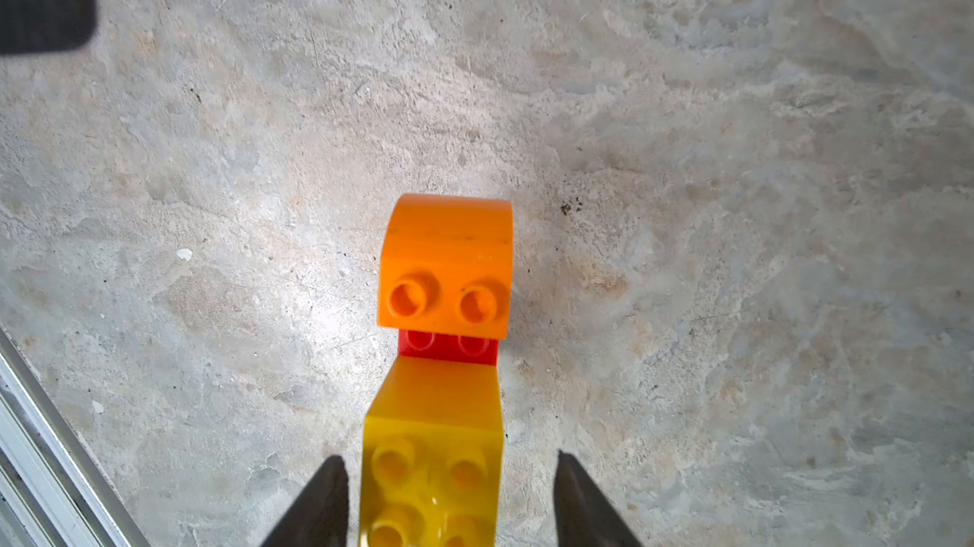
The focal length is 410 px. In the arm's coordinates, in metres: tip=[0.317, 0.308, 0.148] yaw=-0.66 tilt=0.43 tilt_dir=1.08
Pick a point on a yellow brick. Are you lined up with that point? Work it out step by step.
Yellow brick: pixel (431, 478)
Going straight down, the gripper lands at: (445, 474)
Error right in the picture ~ -0.003 m
Error up in the picture ~ 0.000 m
Picture right, in the arm's axes = (cos(yaw), sin(yaw)) = (cos(-0.66), sin(-0.66)) = (0.790, -0.613)
Picture up, in the arm's axes = (-sin(yaw), cos(yaw)) = (0.613, 0.790)
Move = error right * picture right + error up * picture up = -0.003 * (0.790, -0.613) + 0.000 * (0.613, 0.790) = (-0.002, 0.002) m
Target = tip + move = (0.317, 0.308) + (-0.002, 0.002) = (0.315, 0.310) m
Length of the move = sqrt((-0.002)**2 + 0.002**2) = 0.003 m
Lined up (within 0.02 m)? 0.003 < 0.02, so yes
